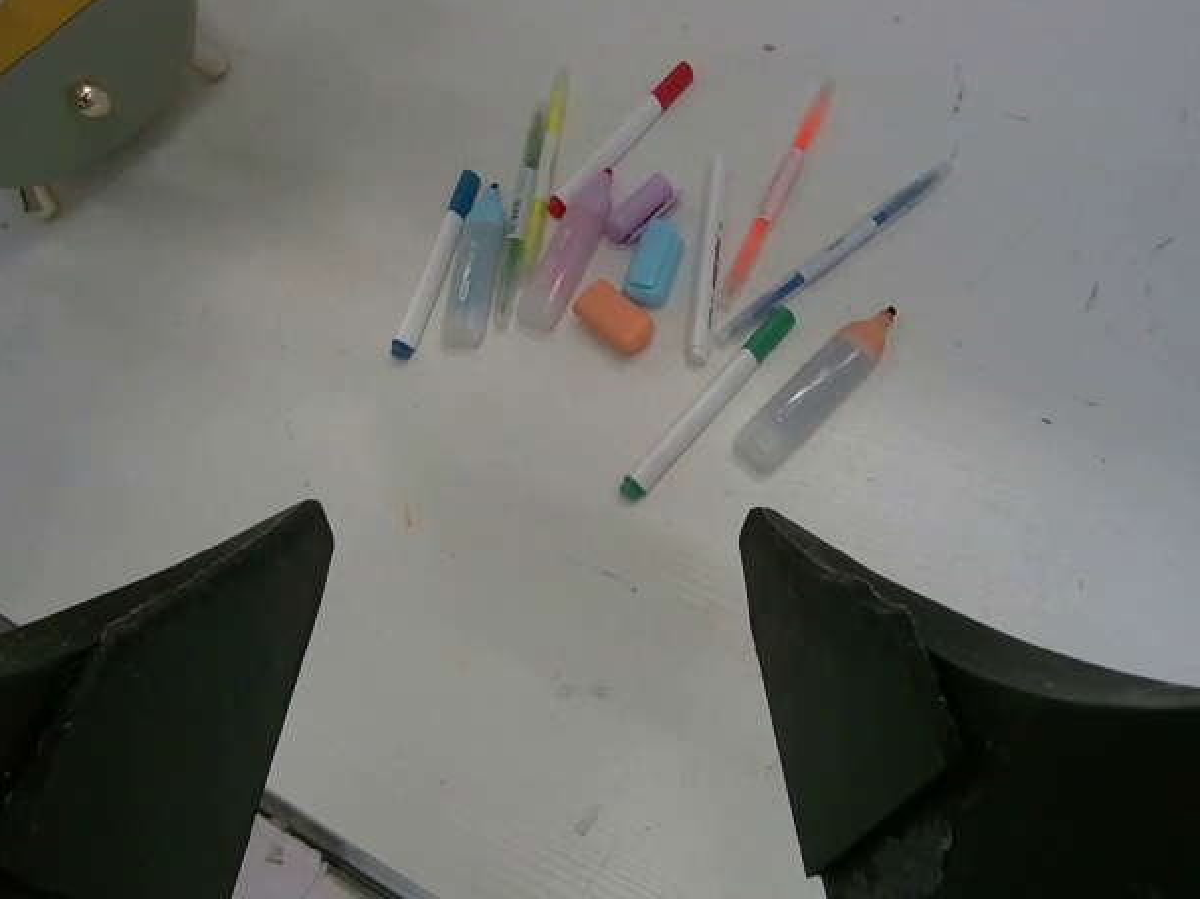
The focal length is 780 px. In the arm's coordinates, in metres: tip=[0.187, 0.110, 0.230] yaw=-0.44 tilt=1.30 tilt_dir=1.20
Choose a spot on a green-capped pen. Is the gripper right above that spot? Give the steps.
Green-capped pen: at (709, 400)
Spot straight below the gripper: (658, 661)
Error right in the image ≈ 0.030 m
Error up in the image ≈ 0.121 m
Image right, in the arm's axes = (cos(yaw), sin(yaw)) = (cos(-0.44), sin(-0.44)) = (0.905, -0.426)
Image up, in the arm's axes = (-sin(yaw), cos(yaw)) = (0.426, 0.905)
Move = error right × image right + error up × image up = 0.030 × (0.905, -0.426) + 0.121 × (0.426, 0.905) = (0.079, 0.097) m
New position = tip + move = (0.187, 0.110) + (0.079, 0.097) = (0.266, 0.207) m
Length of the move = √(0.079² + 0.097²) = 0.125 m
Lined up (within 0.02 m)? 0.125 ≥ 0.02, so no
